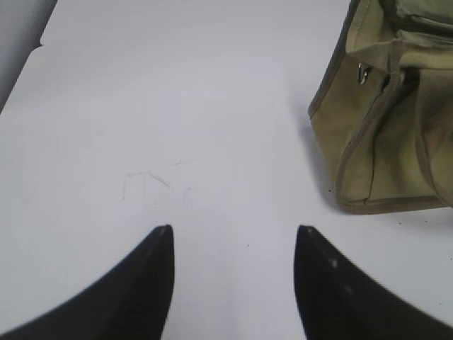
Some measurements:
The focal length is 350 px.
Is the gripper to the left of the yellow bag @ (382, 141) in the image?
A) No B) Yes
B
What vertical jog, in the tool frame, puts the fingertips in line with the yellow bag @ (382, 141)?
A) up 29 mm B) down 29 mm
B
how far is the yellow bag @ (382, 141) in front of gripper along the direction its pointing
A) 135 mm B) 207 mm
B
